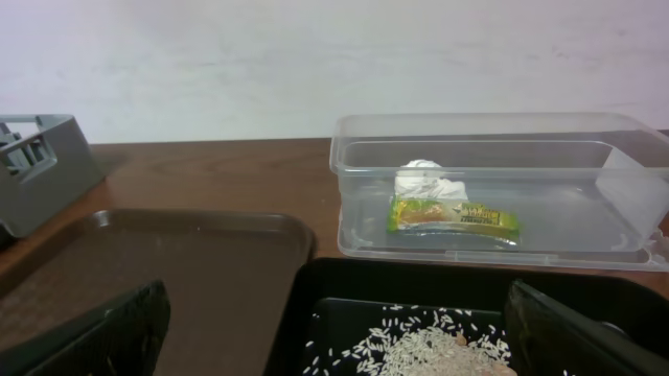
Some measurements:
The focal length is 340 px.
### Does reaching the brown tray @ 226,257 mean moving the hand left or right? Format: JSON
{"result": "left"}

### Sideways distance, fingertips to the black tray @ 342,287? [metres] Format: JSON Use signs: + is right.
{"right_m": 0.009}

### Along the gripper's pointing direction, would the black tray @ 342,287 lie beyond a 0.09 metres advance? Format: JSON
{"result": true}

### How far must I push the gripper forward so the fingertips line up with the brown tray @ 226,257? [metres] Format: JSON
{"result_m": 0.222}

